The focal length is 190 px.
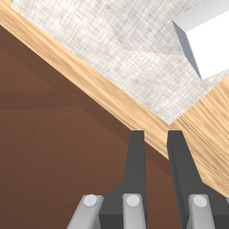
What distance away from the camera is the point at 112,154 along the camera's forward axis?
1.389 metres

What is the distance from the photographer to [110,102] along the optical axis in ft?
1.106

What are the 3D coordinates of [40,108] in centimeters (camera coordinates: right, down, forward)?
(-43.8, -3.6, 122.1)

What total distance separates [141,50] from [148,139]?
174mm

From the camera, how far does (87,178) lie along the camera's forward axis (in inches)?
61.39

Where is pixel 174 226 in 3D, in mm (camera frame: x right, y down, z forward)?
(604, 1131, 1884)

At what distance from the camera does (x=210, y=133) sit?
0.353m

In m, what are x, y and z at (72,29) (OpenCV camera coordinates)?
(-0.056, -0.118, 0.276)

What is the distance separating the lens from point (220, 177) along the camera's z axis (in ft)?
1.379

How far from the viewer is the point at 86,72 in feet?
1.021

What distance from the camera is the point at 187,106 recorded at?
0.324 meters

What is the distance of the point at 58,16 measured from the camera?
0.269 meters

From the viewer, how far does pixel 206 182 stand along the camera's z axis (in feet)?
1.420
